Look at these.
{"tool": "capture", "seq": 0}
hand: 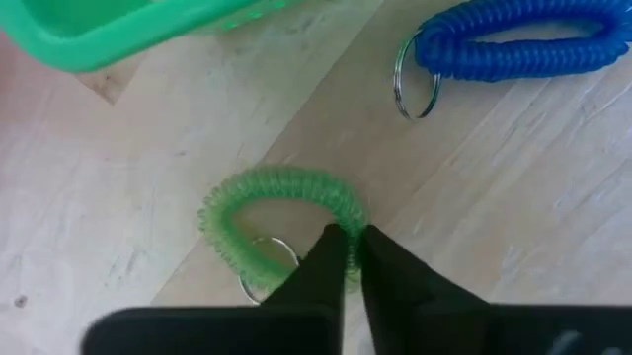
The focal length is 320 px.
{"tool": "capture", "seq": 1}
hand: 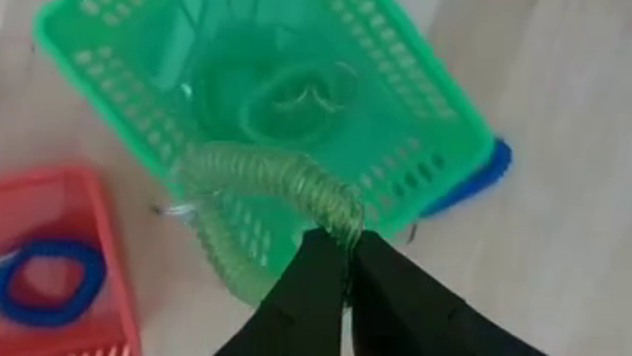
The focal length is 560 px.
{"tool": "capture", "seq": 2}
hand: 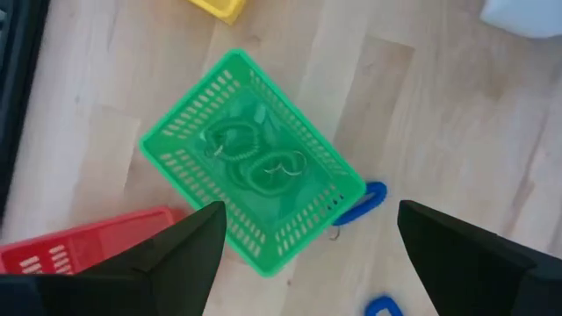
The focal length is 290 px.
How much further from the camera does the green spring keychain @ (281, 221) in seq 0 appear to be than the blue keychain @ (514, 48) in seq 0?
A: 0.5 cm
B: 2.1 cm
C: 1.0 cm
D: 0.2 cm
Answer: B: 2.1 cm
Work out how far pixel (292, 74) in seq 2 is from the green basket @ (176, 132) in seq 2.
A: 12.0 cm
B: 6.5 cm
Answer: A: 12.0 cm
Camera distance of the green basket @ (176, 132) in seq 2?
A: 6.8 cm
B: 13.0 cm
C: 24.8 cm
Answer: C: 24.8 cm
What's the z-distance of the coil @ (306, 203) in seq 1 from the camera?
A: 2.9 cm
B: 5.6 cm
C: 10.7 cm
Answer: C: 10.7 cm
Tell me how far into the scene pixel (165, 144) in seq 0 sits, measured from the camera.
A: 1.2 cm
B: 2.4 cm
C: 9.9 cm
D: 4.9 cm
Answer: C: 9.9 cm
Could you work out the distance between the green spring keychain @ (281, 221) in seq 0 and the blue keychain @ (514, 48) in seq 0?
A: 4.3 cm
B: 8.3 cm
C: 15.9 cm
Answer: B: 8.3 cm
